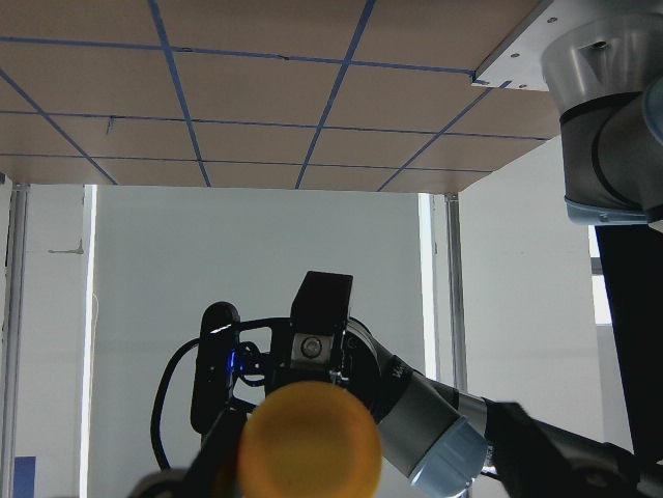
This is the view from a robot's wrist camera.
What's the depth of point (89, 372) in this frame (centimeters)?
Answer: 222 cm.
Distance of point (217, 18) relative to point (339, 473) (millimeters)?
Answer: Straight line: 559 mm.
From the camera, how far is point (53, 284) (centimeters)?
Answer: Roughly 222 cm from the viewpoint.
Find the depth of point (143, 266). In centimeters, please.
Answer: 228 cm.
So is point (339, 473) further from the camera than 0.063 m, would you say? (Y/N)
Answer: Y
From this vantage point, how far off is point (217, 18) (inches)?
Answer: Maybe 22 in.
